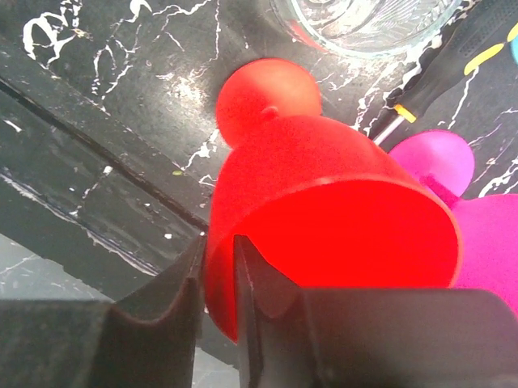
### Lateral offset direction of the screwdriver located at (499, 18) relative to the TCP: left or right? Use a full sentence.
Measured against the claw, the screwdriver located at (499, 18) lies right.

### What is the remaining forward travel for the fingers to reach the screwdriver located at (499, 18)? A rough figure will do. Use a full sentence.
Along where the gripper points, the separation between its tips and the screwdriver located at (499, 18) is 0.13 metres.

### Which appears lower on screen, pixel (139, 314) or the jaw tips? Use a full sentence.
Pixel (139, 314) is lower in the 2D image.

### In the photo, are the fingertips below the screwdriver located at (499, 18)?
Yes.

